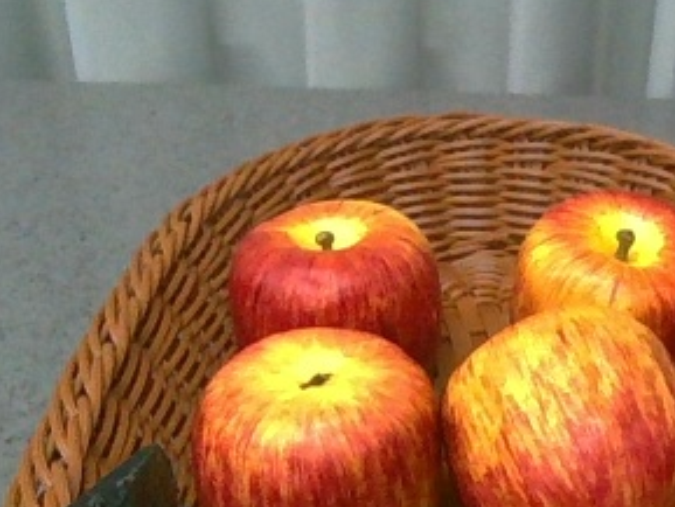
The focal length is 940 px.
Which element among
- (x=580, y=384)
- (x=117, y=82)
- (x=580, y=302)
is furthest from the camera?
(x=117, y=82)

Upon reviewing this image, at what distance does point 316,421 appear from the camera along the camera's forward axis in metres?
0.23

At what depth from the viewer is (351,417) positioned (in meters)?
0.23

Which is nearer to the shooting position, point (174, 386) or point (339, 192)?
point (174, 386)

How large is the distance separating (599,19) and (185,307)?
42.4cm

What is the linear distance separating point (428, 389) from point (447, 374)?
0.302ft

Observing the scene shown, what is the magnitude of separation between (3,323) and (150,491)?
1.130 feet

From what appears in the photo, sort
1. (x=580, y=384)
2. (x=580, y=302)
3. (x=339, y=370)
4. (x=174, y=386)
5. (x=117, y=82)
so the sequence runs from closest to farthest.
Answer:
(x=580, y=384)
(x=339, y=370)
(x=580, y=302)
(x=174, y=386)
(x=117, y=82)

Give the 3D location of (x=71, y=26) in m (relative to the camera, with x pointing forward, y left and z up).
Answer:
(0.670, 0.180, 0.155)

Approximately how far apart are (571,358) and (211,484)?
9.6 centimetres

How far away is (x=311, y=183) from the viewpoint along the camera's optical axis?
1.298 ft

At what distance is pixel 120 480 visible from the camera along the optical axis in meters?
0.09

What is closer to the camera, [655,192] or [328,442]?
[328,442]

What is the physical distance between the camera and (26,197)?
522 mm

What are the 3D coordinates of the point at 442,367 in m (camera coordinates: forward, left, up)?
(0.345, -0.039, -0.043)

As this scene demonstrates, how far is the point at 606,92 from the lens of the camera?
25.78 inches

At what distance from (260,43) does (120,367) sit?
459 mm

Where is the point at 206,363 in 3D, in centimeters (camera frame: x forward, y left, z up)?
(32.5, 4.3, -3.7)

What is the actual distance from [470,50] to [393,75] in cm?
6.0

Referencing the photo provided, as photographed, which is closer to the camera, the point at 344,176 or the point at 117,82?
the point at 344,176

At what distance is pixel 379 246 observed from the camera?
0.30 meters

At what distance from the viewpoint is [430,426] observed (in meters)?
0.24

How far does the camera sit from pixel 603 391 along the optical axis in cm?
22.5
